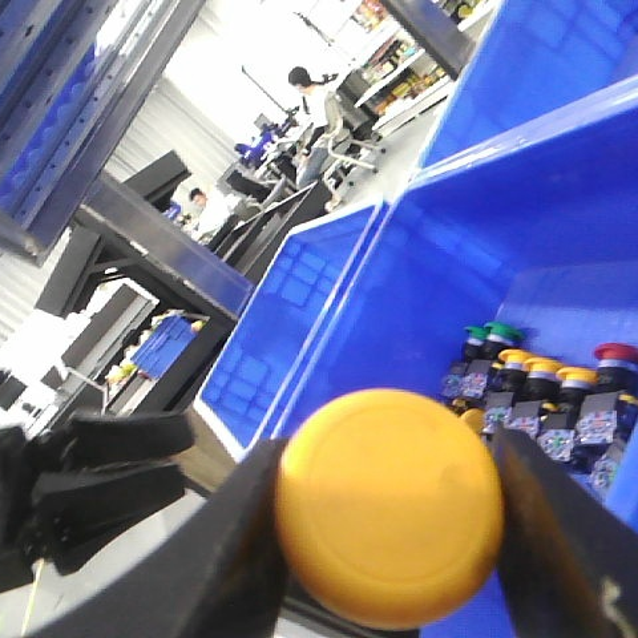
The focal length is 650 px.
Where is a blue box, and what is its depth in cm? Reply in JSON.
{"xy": [295, 293], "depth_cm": 107.6}
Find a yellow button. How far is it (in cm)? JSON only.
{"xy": [390, 505], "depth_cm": 10.2}
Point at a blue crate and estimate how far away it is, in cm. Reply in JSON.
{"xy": [636, 215], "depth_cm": 48.6}
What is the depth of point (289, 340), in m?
1.07
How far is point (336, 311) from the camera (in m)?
0.64
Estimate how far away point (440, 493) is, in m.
0.10
